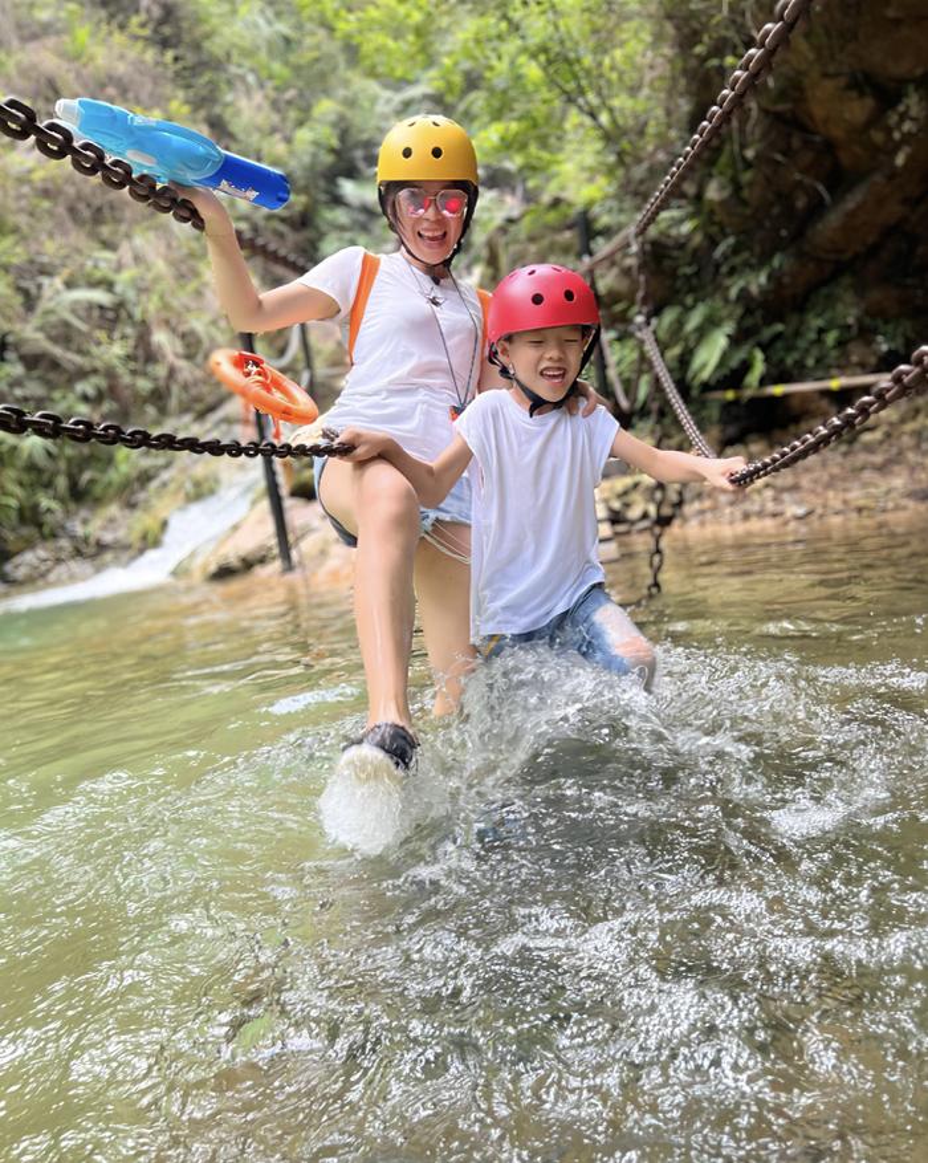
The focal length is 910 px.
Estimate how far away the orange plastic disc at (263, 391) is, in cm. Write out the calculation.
Opposite edges: (214, 351), (311, 423)
Physical span ≈ 32.7 cm
Apparent span = √((311 - 214)² + (423 - 351)²) = 121 px
Depth = focal length · physical span / apparent span = 910 · 32.7 / 121 = 245.9 cm
